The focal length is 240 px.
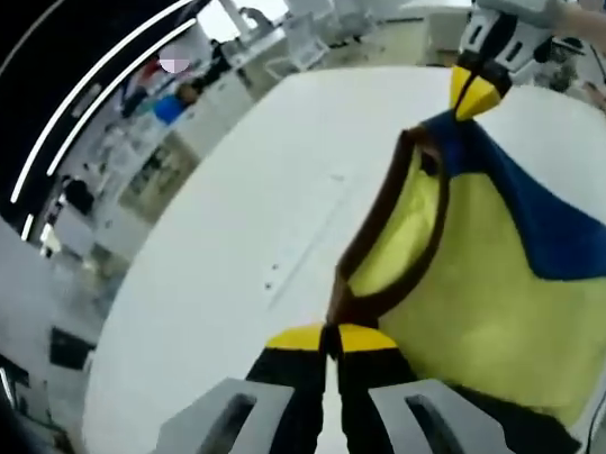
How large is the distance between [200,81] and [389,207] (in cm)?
238.3

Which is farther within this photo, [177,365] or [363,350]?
[177,365]

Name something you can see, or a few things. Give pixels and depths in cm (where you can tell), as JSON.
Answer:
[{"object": "white table", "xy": [240, 252], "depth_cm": 45.3}, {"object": "yellow garment", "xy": [498, 297]}]

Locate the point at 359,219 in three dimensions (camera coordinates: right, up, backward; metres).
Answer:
(0.088, 0.012, -0.368)

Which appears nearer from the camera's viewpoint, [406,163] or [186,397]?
[406,163]

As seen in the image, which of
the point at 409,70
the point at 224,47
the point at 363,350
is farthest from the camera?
the point at 224,47

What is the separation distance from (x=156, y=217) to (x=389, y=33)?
4.372 metres

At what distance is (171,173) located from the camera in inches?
121.35

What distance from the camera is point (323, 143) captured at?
514mm

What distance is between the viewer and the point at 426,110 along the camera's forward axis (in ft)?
1.391

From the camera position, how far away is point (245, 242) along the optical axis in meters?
0.461

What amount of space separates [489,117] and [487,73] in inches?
12.76

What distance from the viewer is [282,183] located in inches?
19.74

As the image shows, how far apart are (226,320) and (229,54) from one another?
426.0 centimetres

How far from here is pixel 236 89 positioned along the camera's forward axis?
6.305 ft

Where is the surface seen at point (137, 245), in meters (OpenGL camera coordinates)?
(-1.484, -0.169, -1.754)

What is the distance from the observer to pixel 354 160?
441 millimetres

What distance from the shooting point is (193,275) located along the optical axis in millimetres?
487
